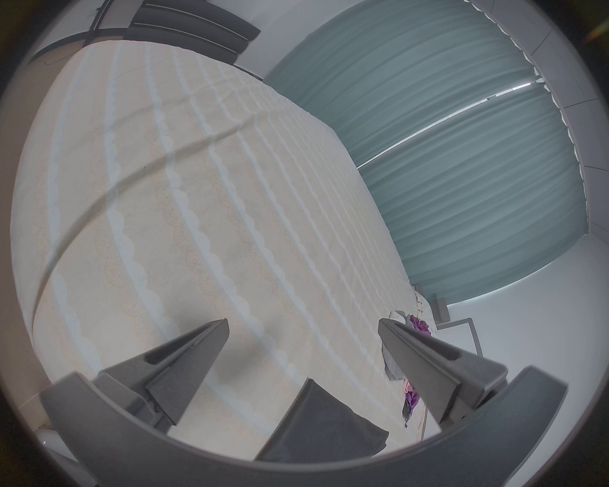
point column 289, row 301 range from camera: 23.1 centimetres
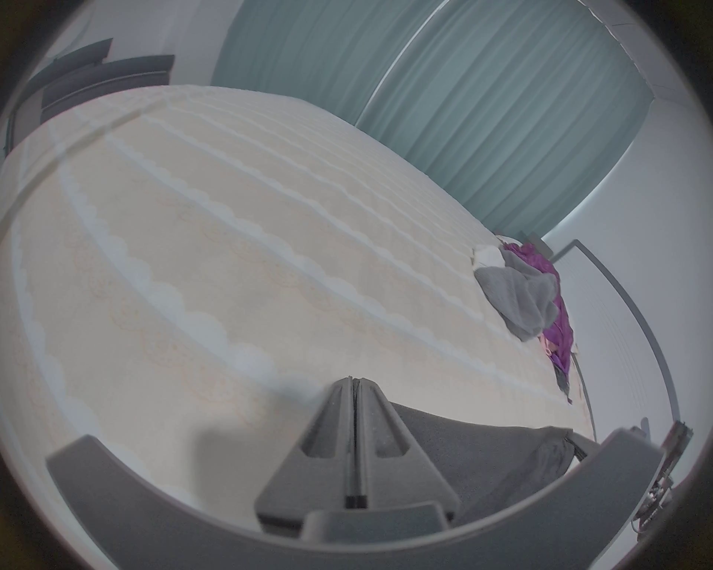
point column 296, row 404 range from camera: 8.3 centimetres
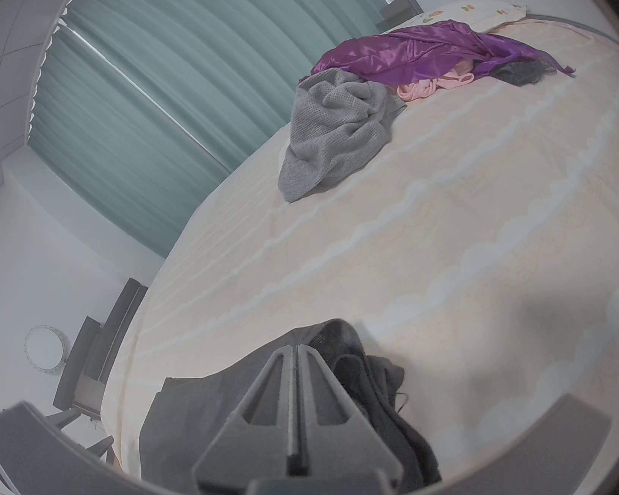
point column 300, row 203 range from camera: 26.8 centimetres
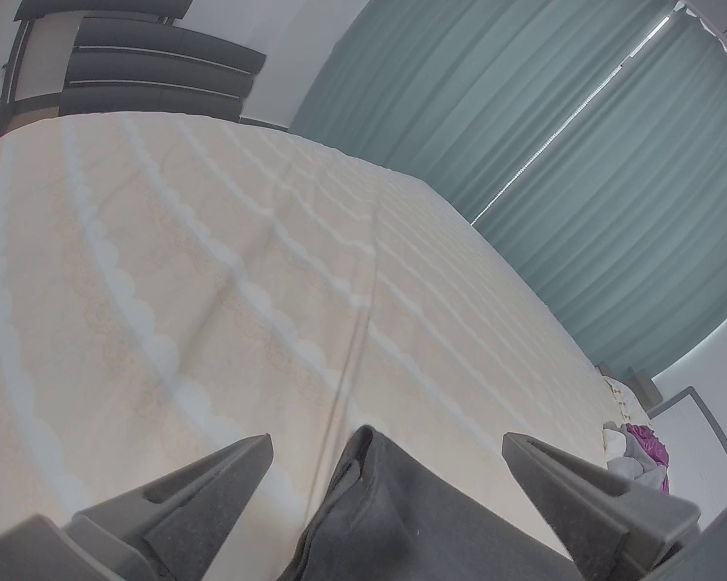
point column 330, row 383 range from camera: 15.6 centimetres
